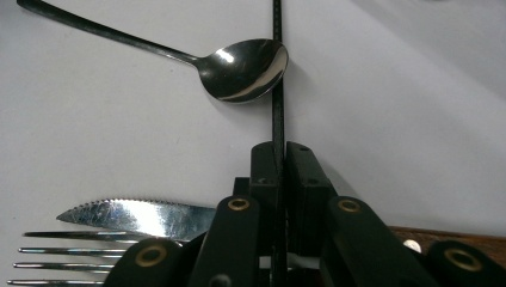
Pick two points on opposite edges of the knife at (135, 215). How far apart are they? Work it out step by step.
Physical span ≈ 1.3 cm
Endpoints: (134, 231), (137, 200)
Span in pixels = √((137 - 134)² + (231 - 200)²) = 31 px
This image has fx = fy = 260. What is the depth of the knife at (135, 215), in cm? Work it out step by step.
Depth = focal length · physical span / span in pixels = 260 · 1.3 / 31 = 10.9 cm
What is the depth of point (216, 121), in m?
0.126
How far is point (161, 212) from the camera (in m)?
0.109
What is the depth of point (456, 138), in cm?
11.2
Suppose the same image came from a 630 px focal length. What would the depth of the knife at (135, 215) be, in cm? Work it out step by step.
Depth = focal length · physical span / span in pixels = 630 · 1.3 / 31 = 26.4 cm
